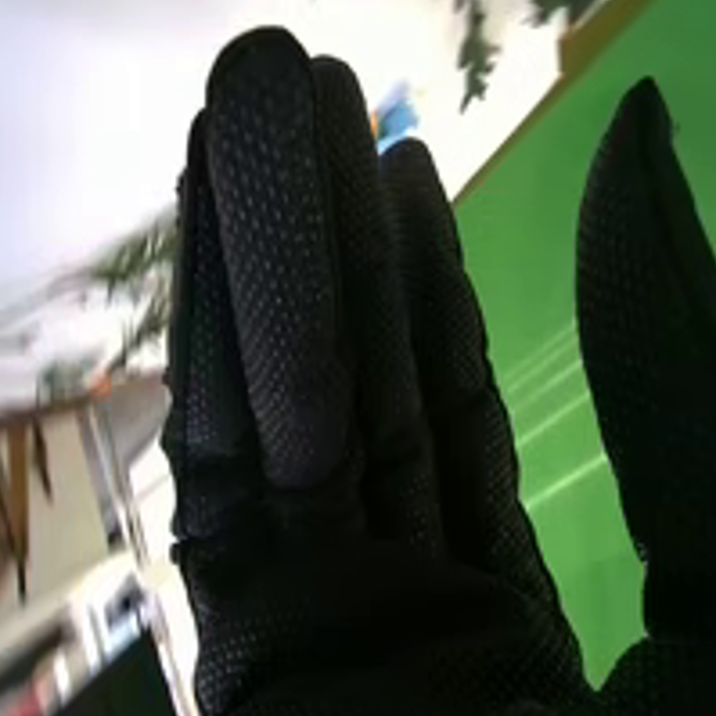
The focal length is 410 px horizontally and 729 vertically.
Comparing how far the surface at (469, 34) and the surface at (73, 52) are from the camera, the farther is the surface at (469, 34).
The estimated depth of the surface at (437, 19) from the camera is 0.219 m.
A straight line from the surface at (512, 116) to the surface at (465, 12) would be 0.191 m long.
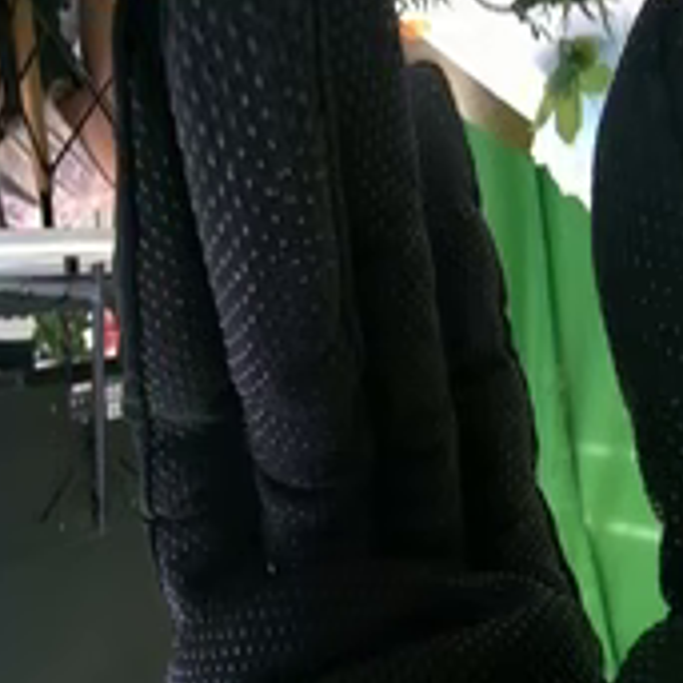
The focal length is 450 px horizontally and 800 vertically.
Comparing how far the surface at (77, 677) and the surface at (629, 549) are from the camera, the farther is the surface at (629, 549).
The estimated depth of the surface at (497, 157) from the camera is 1.393 m.
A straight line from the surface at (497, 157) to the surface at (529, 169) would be 0.101 m long.
